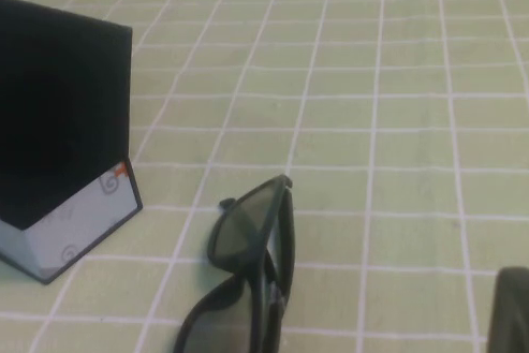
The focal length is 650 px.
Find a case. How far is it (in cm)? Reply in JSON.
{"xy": [42, 165], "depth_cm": 34.9}
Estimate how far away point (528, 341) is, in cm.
9.3
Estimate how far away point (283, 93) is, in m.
0.475
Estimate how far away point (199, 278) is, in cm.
33.4
